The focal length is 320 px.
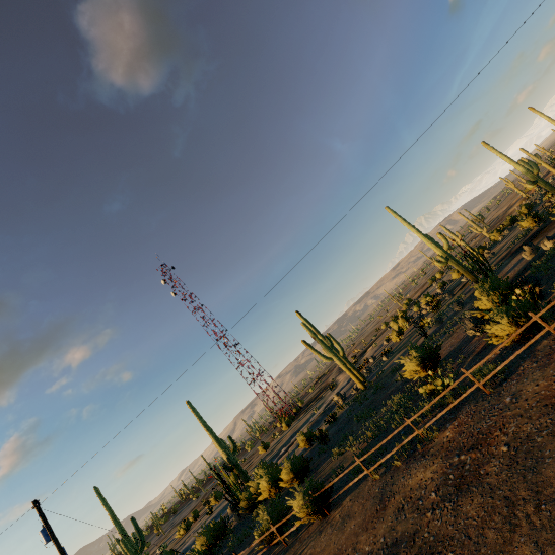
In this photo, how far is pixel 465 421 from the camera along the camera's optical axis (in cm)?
996

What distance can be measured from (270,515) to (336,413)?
15.2 m

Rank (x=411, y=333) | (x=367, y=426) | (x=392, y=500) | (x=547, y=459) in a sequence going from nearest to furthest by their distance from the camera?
(x=547, y=459) < (x=392, y=500) < (x=367, y=426) < (x=411, y=333)

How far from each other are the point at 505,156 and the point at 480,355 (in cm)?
2676

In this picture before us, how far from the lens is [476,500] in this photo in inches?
261

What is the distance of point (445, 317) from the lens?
29.2 meters

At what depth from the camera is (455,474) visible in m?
8.08

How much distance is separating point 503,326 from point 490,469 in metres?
5.69

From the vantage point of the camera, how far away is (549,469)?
228 inches

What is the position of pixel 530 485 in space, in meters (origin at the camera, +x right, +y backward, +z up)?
(4.47, -5.85, -3.68)

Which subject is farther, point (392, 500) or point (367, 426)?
point (367, 426)

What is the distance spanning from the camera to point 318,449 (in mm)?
23909

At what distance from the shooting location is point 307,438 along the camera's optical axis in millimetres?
27028

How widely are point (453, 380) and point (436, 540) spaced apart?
8.10 metres

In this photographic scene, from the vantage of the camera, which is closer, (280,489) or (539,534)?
(539,534)

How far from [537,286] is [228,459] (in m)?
22.8

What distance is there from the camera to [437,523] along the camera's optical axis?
7060 mm

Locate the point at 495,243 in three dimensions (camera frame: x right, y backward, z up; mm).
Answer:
(33403, -50431, 5234)

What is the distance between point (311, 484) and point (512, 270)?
68.1ft

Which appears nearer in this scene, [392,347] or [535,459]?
[535,459]

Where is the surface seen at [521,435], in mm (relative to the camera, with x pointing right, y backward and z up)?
(5364, -7281, -3496)

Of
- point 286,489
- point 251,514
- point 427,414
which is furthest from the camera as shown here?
point 251,514

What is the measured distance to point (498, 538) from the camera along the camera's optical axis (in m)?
5.46
